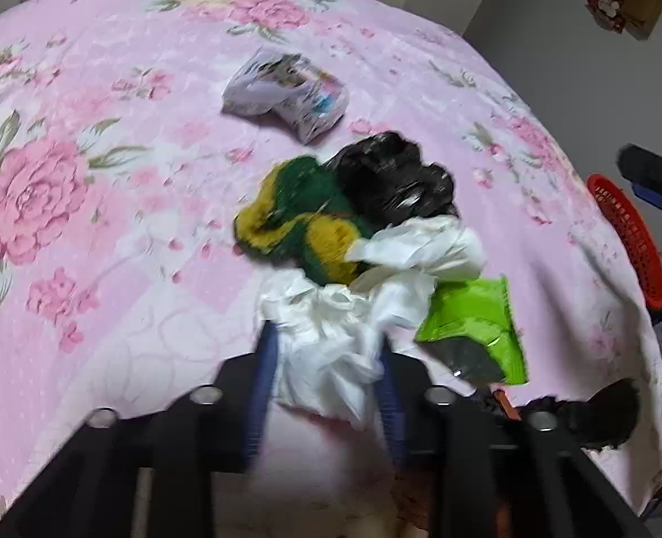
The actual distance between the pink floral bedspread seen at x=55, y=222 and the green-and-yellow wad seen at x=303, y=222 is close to 11.8 cm.
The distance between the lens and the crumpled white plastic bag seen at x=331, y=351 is 11.5 cm.
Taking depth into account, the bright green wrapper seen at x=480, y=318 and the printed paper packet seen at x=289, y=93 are 14.6 cm apart.
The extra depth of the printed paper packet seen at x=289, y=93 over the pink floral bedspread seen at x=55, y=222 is 4.4 cm.
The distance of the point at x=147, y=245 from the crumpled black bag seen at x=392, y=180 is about 10.8 cm.
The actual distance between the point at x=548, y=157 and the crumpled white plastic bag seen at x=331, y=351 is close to 31.2 cm.
